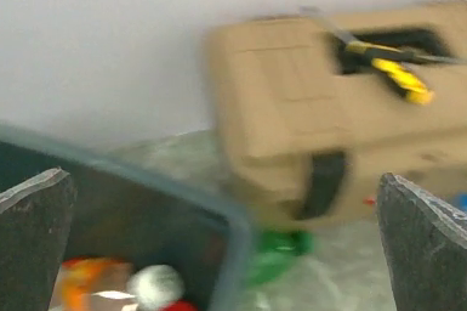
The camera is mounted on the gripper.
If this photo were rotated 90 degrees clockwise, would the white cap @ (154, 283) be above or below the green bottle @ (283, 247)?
above
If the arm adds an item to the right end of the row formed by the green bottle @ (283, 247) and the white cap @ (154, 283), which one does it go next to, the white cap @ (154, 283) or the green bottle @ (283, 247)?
the green bottle
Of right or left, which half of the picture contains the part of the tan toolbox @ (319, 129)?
right
